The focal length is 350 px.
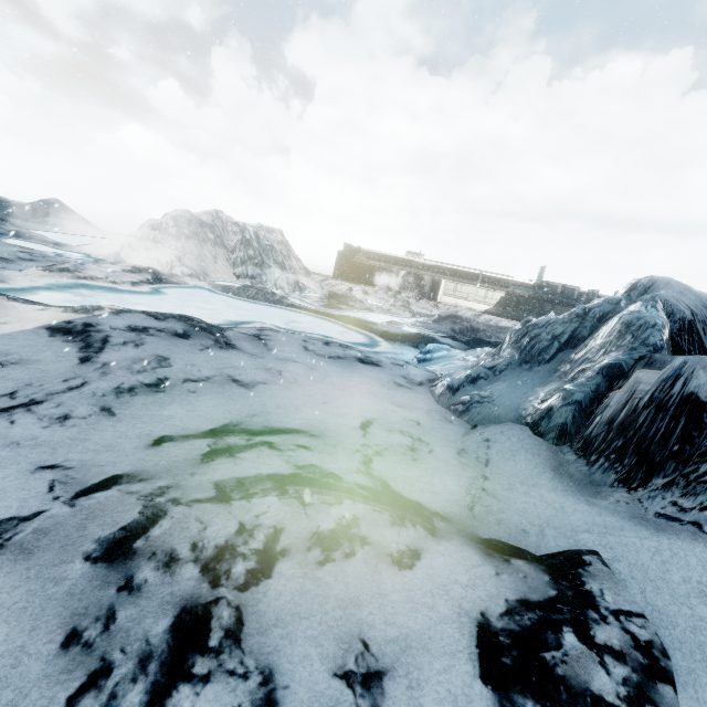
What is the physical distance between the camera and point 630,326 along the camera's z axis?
331 inches

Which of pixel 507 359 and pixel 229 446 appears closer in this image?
pixel 229 446

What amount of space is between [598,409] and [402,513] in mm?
5317

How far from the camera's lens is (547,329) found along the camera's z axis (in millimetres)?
11094

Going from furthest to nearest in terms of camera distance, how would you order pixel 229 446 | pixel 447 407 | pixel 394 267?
pixel 394 267
pixel 447 407
pixel 229 446

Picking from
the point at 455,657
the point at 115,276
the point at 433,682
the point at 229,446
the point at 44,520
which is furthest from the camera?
the point at 115,276

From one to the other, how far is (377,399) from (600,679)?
7411 mm

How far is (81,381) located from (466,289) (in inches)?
1578

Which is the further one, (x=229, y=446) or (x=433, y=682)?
(x=229, y=446)

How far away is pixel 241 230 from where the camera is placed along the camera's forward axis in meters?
35.7

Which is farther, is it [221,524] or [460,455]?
[460,455]

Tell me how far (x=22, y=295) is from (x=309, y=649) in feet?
60.4

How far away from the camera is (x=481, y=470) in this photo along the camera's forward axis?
24.1 feet

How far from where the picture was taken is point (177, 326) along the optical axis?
11781 mm

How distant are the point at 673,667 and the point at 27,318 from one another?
14.5m

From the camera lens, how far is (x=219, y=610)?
3232 mm

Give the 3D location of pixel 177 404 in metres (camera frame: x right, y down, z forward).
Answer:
(-3.81, 1.11, 7.64)

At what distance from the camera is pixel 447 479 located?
6777 mm

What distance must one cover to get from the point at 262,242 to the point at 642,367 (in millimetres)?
35993

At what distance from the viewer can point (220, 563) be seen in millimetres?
3645

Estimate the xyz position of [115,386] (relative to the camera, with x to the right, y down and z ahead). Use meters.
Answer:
(-5.08, 0.70, 7.54)

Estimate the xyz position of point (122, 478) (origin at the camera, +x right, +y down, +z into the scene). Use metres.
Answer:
(-3.19, 1.73, 4.87)

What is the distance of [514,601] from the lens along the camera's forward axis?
3.95 m
